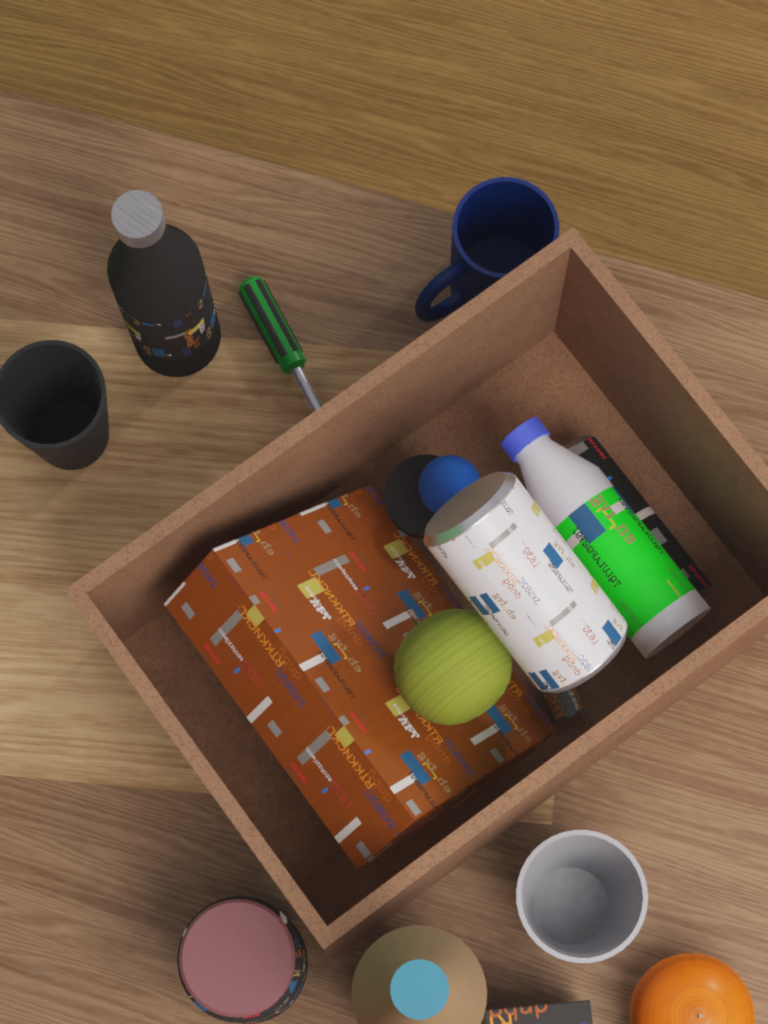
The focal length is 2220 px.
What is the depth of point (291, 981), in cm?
133.3
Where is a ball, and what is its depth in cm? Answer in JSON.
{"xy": [445, 480], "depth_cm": 139.5}
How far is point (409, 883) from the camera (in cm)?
127.1
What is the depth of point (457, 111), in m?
2.575
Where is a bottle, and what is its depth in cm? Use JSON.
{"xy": [161, 288], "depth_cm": 136.7}
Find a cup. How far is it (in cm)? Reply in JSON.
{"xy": [582, 896], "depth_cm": 143.3}
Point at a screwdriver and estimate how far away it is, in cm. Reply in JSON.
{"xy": [277, 334], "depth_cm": 150.7}
